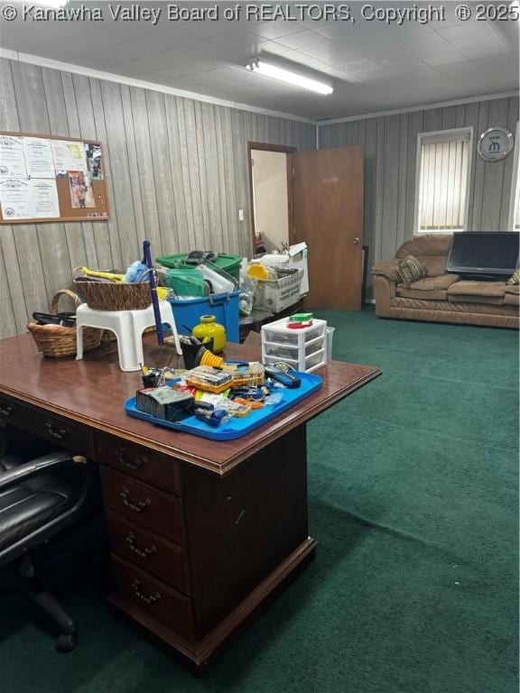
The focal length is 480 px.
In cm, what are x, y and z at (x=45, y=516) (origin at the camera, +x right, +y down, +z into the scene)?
(-66, 53, 148)

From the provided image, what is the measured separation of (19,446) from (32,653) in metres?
0.87

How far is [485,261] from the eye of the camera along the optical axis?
5590 millimetres

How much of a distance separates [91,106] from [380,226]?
13.4 feet

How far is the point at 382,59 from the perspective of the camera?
386 centimetres

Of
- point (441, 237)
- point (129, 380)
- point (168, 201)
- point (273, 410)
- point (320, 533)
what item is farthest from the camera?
point (441, 237)

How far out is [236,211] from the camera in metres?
5.52

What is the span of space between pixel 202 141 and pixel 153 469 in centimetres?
437

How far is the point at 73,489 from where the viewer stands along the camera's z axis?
160 cm

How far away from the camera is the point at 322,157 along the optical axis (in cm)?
627

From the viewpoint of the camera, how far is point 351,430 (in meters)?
3.00

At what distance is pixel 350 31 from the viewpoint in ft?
10.5

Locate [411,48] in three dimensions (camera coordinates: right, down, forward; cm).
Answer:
(115, -226, 362)

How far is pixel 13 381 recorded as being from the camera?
68.0 inches

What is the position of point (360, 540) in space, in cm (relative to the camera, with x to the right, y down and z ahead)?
(42, 82, 201)

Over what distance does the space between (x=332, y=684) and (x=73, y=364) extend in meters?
1.41

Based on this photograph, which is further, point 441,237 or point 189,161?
point 441,237

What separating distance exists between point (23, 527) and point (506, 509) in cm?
198

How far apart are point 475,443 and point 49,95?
3846 millimetres

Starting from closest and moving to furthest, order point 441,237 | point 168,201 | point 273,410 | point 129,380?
1. point 273,410
2. point 129,380
3. point 168,201
4. point 441,237

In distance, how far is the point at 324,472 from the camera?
8.30ft
